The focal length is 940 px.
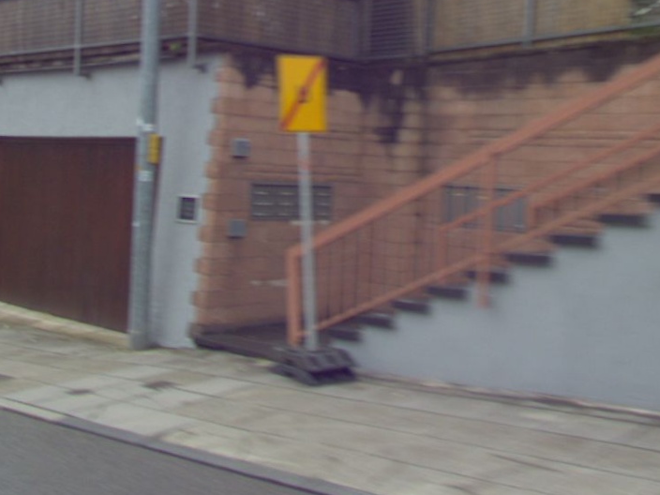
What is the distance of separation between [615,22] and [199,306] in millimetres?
5075

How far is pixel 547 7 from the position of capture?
9.95 m

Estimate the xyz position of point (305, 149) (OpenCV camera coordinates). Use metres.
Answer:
(-0.28, -1.05, 10.21)

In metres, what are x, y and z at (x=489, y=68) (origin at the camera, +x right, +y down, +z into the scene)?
(1.74, -1.90, 10.17)

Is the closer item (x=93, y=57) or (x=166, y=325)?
(x=166, y=325)

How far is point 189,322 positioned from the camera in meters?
9.53

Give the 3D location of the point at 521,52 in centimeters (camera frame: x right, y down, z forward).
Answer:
(204, -202, 991)

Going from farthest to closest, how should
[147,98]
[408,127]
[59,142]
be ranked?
1. [59,142]
2. [408,127]
3. [147,98]

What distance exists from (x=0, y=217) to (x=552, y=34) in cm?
773

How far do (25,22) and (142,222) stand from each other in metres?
3.85

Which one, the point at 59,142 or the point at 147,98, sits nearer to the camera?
the point at 147,98

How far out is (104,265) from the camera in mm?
11273

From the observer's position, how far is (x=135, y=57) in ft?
33.6

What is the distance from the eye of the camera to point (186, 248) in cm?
966

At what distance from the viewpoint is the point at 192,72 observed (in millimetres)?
9765

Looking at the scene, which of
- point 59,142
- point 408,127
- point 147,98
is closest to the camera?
point 147,98

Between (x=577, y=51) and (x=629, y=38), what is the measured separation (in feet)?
1.85

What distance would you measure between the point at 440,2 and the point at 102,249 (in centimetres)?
493

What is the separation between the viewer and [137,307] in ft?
35.5

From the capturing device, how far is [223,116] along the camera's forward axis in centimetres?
937

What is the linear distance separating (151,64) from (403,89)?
2.87 meters

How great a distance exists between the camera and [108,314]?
11.2m
